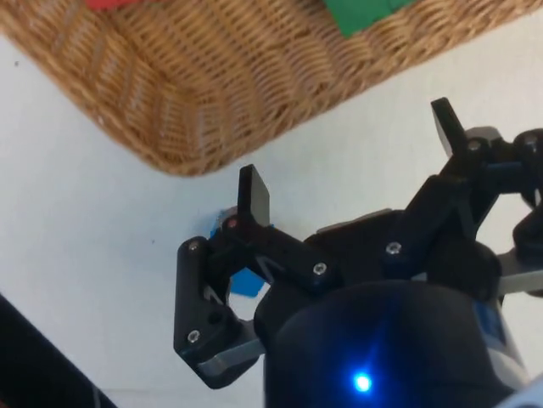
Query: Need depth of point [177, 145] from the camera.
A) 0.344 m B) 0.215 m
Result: A
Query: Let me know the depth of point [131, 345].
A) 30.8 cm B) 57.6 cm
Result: B
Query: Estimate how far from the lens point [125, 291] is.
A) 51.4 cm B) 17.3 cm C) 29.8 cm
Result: A
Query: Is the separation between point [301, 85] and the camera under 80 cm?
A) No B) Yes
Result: B
